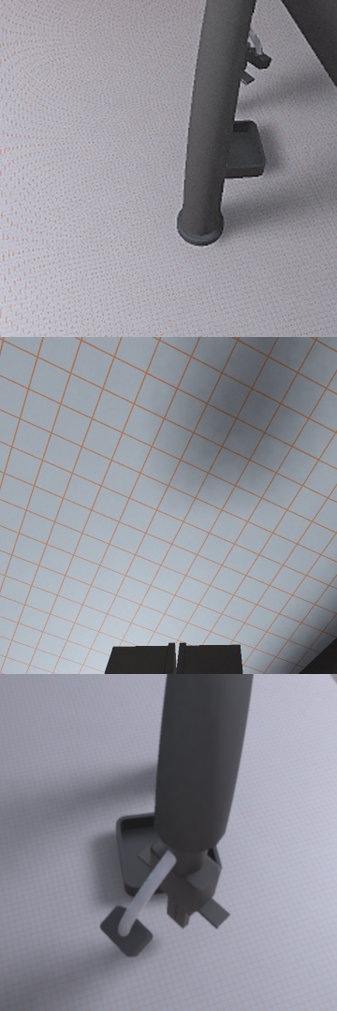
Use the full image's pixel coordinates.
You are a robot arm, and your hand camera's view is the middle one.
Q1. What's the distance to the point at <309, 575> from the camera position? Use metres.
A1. 0.126

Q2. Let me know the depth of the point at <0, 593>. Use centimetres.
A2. 14.4

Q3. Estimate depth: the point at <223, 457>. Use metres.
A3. 0.113

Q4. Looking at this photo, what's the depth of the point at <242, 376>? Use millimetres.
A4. 103

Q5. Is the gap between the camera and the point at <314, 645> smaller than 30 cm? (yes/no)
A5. yes

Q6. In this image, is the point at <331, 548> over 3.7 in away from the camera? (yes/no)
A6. yes

